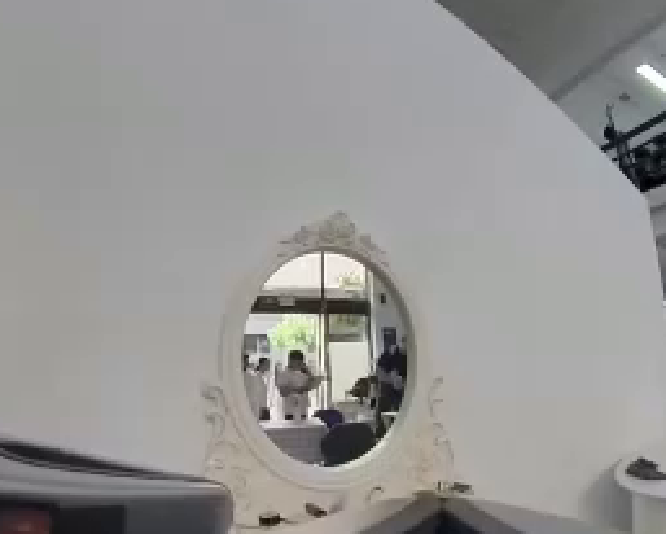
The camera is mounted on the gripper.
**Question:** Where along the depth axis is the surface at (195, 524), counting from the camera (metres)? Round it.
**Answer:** 0.12

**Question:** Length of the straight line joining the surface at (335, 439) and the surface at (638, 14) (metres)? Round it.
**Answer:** 5.17

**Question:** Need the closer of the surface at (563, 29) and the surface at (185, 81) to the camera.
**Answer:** surface at (185, 81)

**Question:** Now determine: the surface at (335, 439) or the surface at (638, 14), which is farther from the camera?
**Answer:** surface at (638, 14)

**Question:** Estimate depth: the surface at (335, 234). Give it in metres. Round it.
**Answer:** 1.04

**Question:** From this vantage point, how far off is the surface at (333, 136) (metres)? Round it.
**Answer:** 1.11

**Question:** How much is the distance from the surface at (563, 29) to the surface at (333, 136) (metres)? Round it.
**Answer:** 4.51

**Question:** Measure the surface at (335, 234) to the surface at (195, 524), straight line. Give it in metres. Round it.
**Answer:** 0.93

